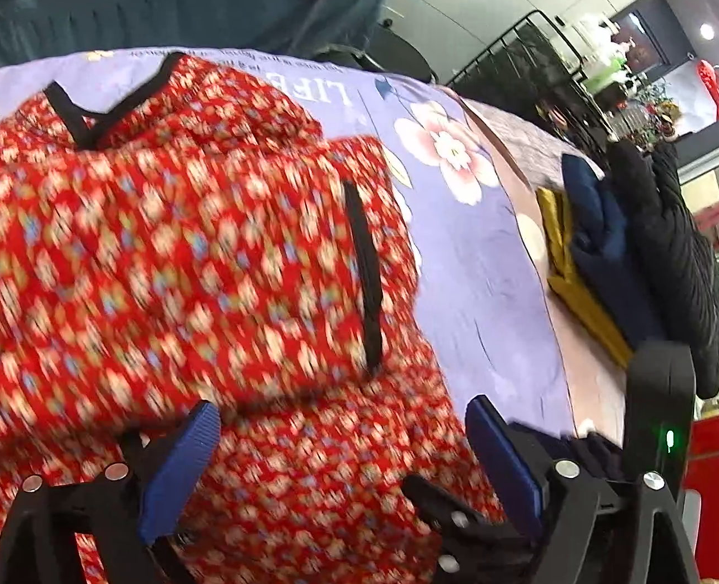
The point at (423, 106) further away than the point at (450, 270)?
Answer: Yes
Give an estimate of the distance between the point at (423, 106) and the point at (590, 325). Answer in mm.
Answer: 385 millimetres
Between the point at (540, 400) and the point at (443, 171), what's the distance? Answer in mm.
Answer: 293 millimetres
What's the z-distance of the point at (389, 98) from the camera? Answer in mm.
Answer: 401 millimetres
